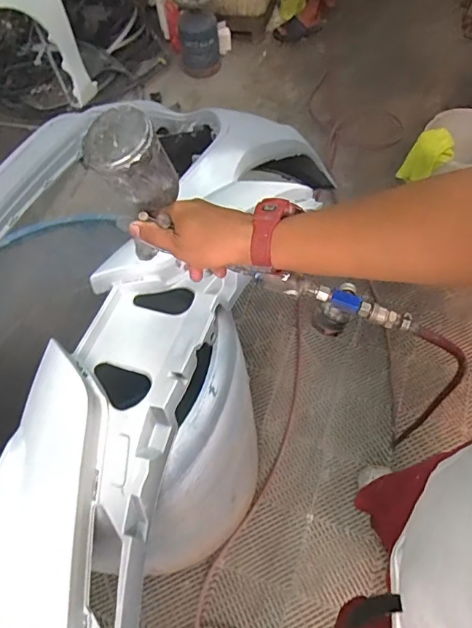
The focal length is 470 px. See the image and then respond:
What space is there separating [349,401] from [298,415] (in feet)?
0.579

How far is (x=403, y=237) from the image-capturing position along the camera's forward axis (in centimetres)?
39.3

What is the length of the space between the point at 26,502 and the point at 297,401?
107.9cm

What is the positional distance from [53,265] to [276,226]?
69.5 centimetres

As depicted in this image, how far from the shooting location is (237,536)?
1.350m

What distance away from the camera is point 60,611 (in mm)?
553

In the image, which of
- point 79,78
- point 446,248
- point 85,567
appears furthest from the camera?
point 79,78

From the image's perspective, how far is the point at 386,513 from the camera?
84.4 cm

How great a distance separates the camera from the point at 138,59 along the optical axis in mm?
2546

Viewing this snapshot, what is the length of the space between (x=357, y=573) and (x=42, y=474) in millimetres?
1027

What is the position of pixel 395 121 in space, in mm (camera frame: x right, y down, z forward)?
(764, -916, 2269)

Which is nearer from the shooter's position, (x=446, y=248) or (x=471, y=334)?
(x=446, y=248)

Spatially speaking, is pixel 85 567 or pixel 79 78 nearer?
pixel 85 567

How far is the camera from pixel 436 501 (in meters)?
0.396

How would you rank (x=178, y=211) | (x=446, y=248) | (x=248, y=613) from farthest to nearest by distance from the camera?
(x=248, y=613) → (x=178, y=211) → (x=446, y=248)

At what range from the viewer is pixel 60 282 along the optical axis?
1035mm

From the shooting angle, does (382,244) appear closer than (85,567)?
Yes

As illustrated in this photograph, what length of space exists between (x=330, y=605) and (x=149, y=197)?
1196 millimetres

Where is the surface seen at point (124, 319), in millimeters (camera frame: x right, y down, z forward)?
(-169, 8, 719)

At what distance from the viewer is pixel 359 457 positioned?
1429 mm

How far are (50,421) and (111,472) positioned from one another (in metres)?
0.104

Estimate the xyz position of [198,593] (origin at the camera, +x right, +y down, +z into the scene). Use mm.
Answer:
(-102, 762, 1260)

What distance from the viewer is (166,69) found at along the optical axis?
250.0cm
